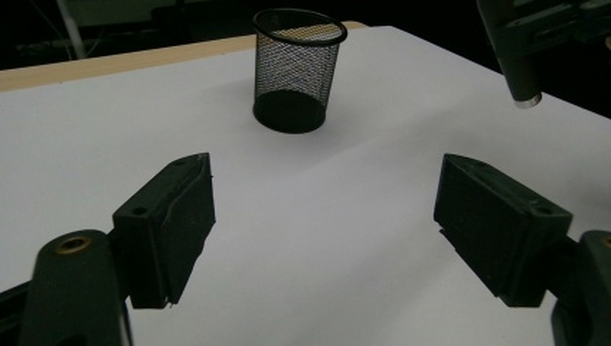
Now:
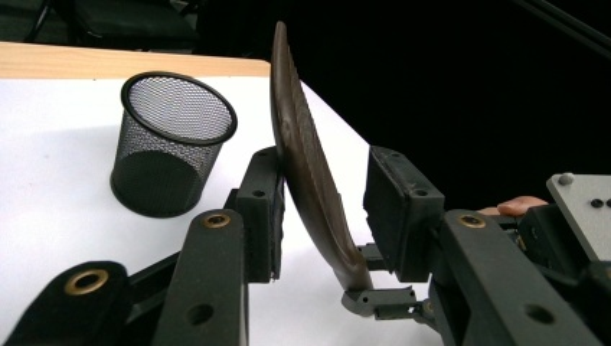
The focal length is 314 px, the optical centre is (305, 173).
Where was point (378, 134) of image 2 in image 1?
hidden
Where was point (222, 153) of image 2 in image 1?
[335, 88]
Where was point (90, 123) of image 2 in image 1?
[228, 80]
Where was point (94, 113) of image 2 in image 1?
[229, 74]
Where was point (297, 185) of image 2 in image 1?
moved
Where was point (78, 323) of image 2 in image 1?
on the gripper
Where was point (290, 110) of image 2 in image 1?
moved
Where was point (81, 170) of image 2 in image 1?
[231, 109]
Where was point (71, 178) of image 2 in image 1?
[225, 114]
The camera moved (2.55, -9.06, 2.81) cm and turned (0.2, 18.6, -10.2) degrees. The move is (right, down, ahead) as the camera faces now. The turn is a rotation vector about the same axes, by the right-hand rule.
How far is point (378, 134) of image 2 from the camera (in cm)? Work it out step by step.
Match in image 1: hidden, so can't triangulate
Depth ≈ 125.9 cm
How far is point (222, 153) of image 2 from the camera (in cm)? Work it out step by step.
Match in image 1: (335, 88)
Lens distortion: small
Corrected for the turn = (335, 88) rotated by (-0.2, -18.6, 10.2) degrees = (247, 86)
Parallax in y = 86 - 153 = -67 px
Pixels from centre = 86 - 173 = -87 px
Depth = (focal length × move down - pixels from centre × move ahead) / parallax = (314 × (-9.06) - (-87) × 2.81) / (-67) = (-2844.84 - (-244.47)) / (-67) = -2600.37 / (-67) = 38.8 cm
